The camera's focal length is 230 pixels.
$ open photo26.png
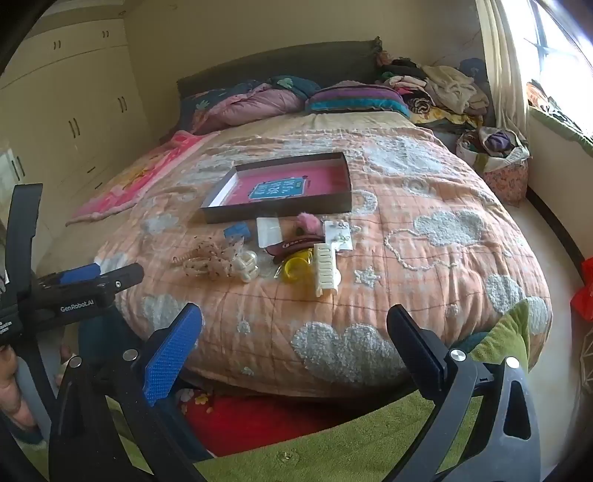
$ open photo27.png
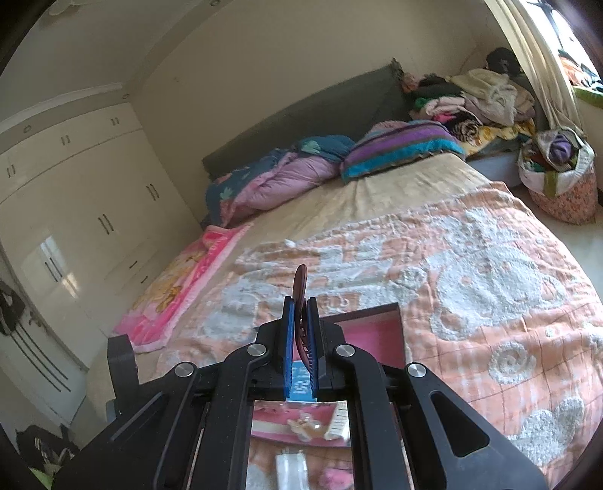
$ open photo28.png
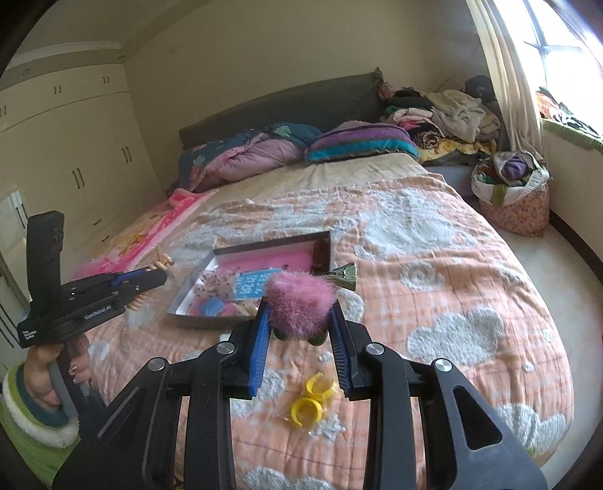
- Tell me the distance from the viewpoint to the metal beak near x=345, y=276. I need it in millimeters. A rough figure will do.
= 138
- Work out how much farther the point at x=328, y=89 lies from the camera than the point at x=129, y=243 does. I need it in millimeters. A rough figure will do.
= 789
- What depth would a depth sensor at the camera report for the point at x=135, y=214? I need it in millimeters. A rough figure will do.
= 2269
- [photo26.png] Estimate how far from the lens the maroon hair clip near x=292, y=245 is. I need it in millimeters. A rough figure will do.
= 338
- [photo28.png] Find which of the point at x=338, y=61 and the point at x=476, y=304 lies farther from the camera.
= point at x=338, y=61
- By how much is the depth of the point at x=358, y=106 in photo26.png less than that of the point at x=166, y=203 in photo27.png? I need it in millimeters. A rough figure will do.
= 1409
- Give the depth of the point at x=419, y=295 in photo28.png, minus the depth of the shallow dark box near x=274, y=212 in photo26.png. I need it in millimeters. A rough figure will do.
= -99
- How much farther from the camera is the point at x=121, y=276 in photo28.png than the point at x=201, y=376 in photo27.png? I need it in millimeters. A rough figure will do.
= 126
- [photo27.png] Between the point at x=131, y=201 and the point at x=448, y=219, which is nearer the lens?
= point at x=448, y=219
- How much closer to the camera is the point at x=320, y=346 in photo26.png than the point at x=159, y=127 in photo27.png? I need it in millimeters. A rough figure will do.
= 2007
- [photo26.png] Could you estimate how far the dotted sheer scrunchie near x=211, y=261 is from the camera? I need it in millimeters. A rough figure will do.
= 329
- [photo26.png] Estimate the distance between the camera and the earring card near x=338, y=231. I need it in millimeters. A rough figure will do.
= 348
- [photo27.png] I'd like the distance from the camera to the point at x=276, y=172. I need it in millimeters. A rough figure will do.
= 1350
